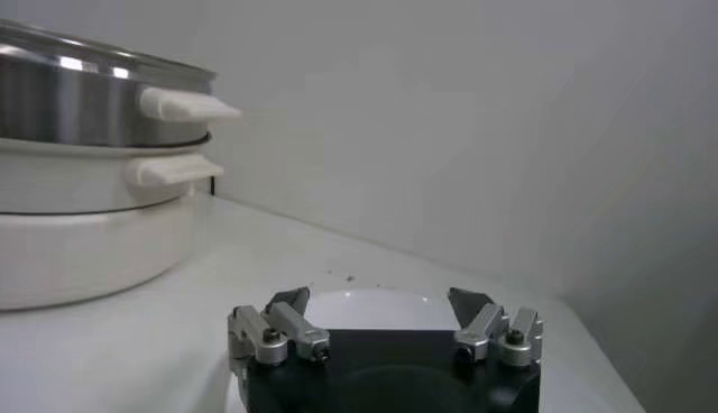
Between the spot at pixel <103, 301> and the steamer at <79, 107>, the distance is 18 cm.
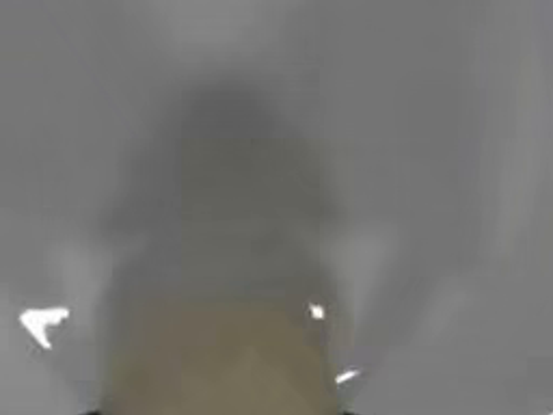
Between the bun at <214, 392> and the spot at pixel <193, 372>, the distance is 1 cm.
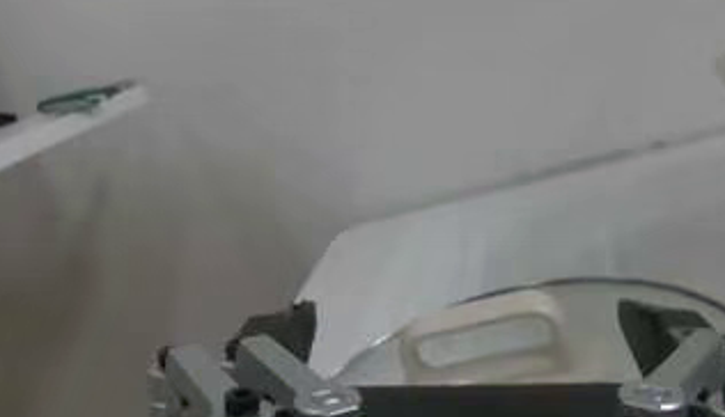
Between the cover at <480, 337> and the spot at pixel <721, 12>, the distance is 43 cm.
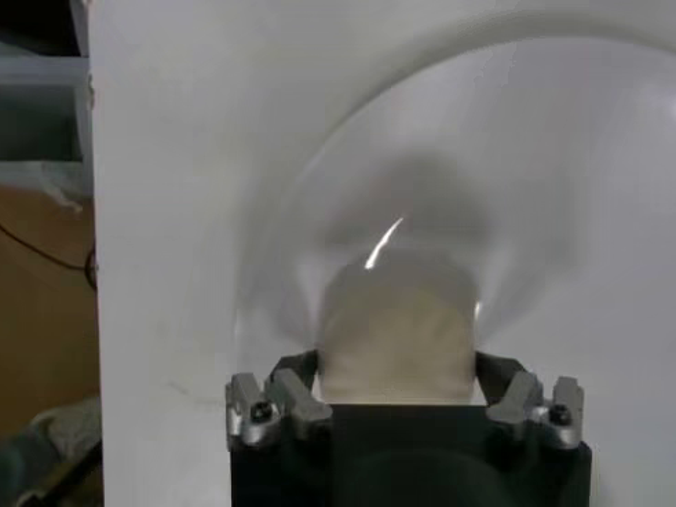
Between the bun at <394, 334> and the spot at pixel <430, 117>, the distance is 11 cm.
